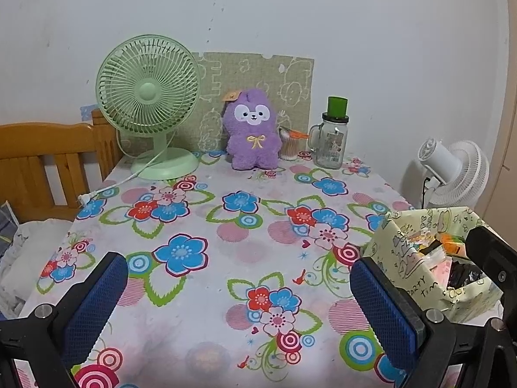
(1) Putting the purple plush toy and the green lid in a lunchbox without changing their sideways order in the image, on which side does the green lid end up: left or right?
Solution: right
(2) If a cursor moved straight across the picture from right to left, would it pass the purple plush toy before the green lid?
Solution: no
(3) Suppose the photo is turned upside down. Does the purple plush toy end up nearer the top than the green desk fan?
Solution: yes
